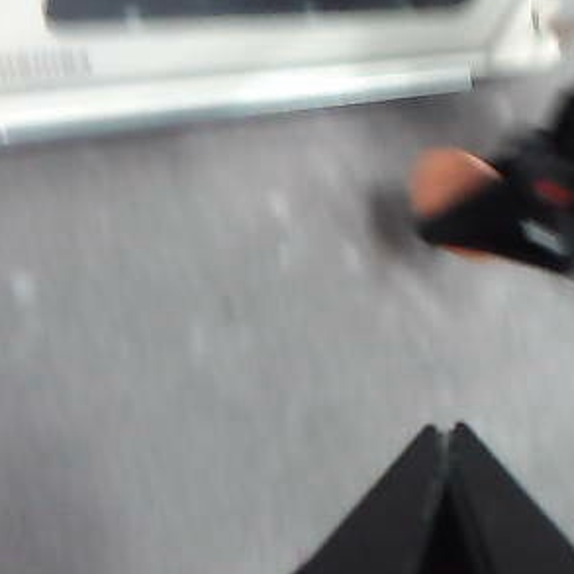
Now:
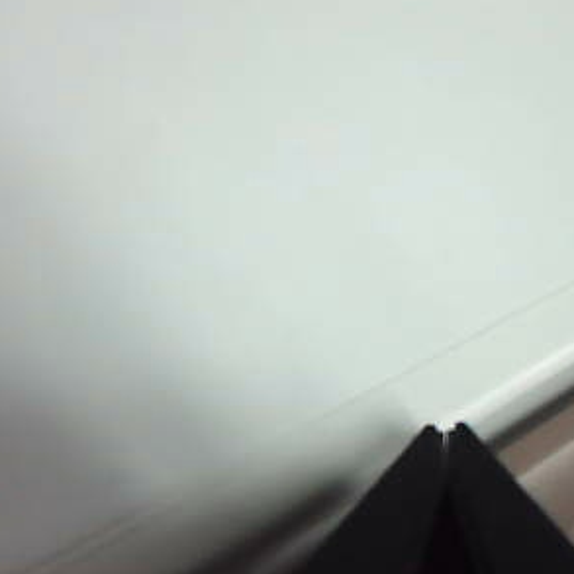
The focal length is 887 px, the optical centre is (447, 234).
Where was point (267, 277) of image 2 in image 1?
out of view
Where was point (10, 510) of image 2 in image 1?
out of view
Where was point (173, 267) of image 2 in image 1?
out of view
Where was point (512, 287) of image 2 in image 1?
out of view
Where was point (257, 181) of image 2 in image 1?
out of view
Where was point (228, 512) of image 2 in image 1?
out of view
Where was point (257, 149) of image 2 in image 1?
out of view
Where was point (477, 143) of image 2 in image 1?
out of view
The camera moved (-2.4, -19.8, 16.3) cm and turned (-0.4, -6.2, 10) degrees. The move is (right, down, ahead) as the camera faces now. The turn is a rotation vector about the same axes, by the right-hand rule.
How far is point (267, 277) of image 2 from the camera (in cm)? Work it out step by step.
In image 1: out of view, so can't triangulate
Depth ~ 16.0 cm
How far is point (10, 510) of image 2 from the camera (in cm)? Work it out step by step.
In image 1: out of view, so can't triangulate
Depth ~ 12.4 cm
